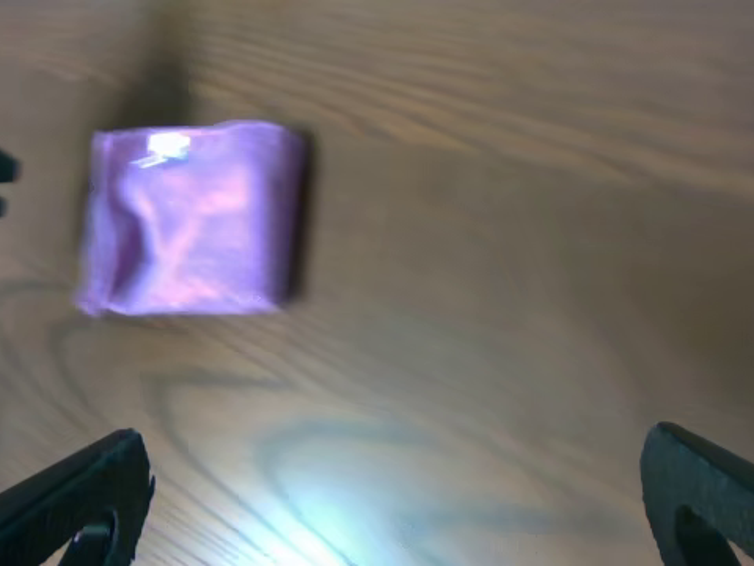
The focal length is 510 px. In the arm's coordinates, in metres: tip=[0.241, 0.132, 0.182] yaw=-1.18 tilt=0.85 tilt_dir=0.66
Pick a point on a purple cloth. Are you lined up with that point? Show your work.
Purple cloth: pixel (192, 186)
Spot straight below the gripper: (493, 480)
Gap right in the image ~ -0.179 m
Gap up in the image ~ 0.182 m
Image right, in the arm's axes = (cos(yaw), sin(yaw)) = (cos(-1.18), sin(-1.18)) = (0.381, -0.925)
Image up, in the arm's axes = (-sin(yaw), cos(yaw)) = (0.925, 0.381)
Move = gap right * image right + gap up * image up = -0.179 * (0.381, -0.925) + 0.182 * (0.925, 0.381) = (0.100, 0.235) m
Goal = tip + move = (0.241, 0.132) + (0.100, 0.235) = (0.341, 0.367) m
Distance to move = sqrt(0.100**2 + 0.235**2) = 0.255 m
Lined up (within 0.02 m)? 0.255 >= 0.02, so no
